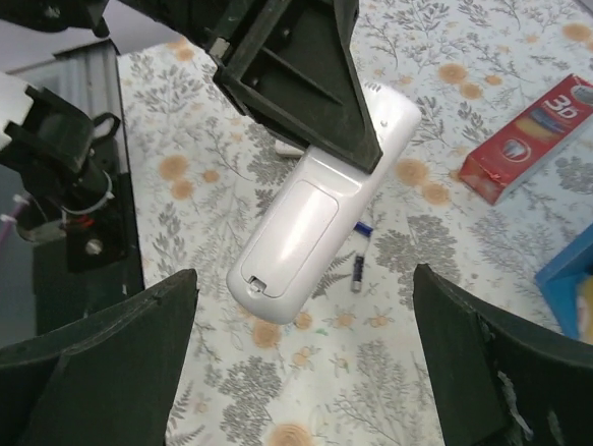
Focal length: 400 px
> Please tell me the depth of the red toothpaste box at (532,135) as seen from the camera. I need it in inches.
17.3
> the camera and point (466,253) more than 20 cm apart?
Yes
